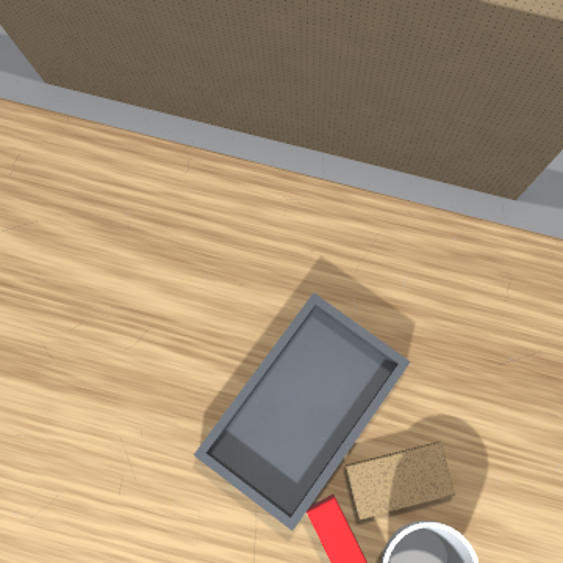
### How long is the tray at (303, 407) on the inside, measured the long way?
12.2 cm

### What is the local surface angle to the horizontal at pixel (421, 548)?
0 degrees

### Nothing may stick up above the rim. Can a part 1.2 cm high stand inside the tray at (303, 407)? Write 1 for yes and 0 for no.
1

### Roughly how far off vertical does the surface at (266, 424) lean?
90 degrees

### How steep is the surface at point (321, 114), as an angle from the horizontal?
90 degrees

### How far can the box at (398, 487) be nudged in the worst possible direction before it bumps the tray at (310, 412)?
0.5 cm

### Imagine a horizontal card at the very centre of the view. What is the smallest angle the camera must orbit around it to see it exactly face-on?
12 degrees

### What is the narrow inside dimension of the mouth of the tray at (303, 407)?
6.9 cm

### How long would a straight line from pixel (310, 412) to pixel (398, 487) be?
7.6 cm

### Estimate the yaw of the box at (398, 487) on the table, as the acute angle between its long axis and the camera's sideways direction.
13 degrees

